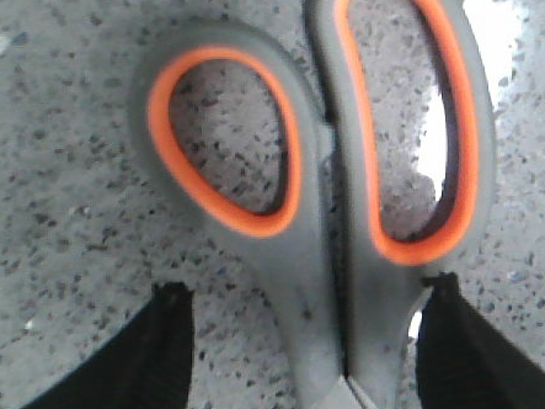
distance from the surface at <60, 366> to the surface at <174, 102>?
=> roughly 7.0 cm
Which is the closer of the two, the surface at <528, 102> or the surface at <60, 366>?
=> the surface at <528, 102>
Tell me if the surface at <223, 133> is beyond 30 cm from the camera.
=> nope
